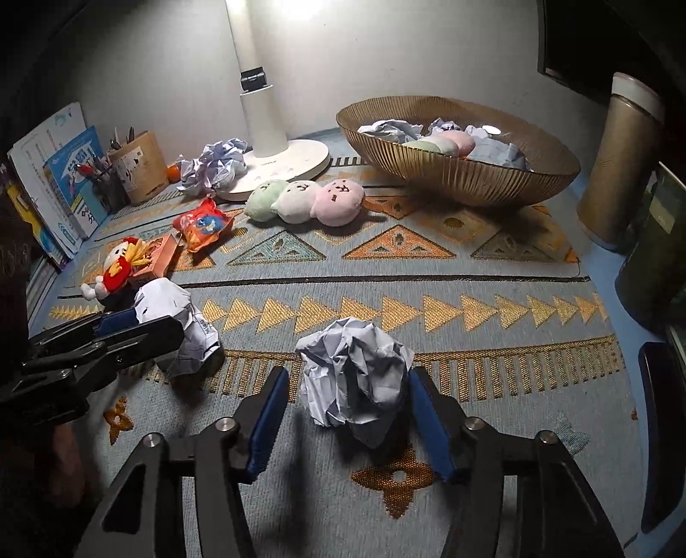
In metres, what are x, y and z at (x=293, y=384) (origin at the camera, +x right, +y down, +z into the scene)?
(-0.030, 0.046, 0.142)

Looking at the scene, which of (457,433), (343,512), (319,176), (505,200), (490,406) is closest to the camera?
(457,433)

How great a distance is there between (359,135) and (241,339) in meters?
0.177

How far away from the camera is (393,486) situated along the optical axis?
0.342 ft

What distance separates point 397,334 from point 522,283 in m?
0.108

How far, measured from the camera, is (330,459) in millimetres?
116

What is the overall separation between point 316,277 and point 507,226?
0.181 meters

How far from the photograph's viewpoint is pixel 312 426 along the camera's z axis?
12.7 cm

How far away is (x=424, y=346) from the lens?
14.8 centimetres

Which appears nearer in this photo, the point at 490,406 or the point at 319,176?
the point at 490,406

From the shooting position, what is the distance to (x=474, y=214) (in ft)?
0.716

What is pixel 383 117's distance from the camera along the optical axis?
0.295 meters

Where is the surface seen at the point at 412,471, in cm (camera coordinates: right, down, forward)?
(3.2, 8.2, 10.8)

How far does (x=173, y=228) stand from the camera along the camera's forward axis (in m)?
0.265

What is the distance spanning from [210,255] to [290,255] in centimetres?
8.3

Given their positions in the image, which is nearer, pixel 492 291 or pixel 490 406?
pixel 490 406

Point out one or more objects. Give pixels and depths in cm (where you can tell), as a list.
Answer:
- three-ball plush (307, 202): 20.8 cm
- gold wire bowl (467, 176)
- lamp (266, 142): 29.3 cm

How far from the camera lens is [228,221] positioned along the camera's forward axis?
0.227 m
